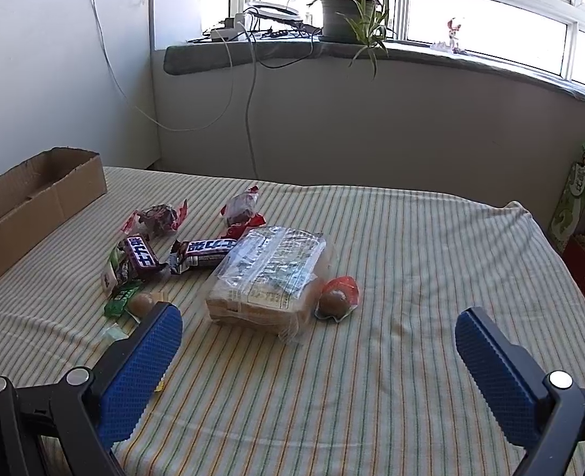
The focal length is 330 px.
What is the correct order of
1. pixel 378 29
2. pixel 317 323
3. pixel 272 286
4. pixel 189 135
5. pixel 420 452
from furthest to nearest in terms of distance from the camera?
pixel 189 135 → pixel 378 29 → pixel 317 323 → pixel 272 286 → pixel 420 452

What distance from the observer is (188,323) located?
0.27 meters

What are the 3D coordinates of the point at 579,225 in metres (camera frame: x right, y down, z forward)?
(0.768, -0.018, 0.644)

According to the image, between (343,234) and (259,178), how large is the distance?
0.53 m

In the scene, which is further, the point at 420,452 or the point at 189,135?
the point at 189,135

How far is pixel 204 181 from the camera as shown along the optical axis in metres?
0.48

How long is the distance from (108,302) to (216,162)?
647mm

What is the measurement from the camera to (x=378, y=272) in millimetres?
320

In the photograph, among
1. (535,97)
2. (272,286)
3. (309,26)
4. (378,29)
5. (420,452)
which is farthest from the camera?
(309,26)

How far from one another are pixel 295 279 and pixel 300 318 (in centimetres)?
3.0

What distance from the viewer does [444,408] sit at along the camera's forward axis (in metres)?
0.20

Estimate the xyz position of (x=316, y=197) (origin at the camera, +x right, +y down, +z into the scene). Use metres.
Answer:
(0.032, -0.055, 0.443)

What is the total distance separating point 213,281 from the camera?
258mm

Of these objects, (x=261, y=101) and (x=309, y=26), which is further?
(x=309, y=26)

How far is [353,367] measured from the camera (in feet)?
0.76

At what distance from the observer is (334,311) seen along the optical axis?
27.0cm

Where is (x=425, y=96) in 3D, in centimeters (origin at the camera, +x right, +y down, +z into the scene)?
(30.1, -32.2, 66.4)

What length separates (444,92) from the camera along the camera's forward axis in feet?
2.13

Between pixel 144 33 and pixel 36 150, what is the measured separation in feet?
1.43

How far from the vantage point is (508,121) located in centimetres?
64.6

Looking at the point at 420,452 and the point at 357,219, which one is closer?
the point at 420,452

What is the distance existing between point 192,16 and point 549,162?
45.43 inches
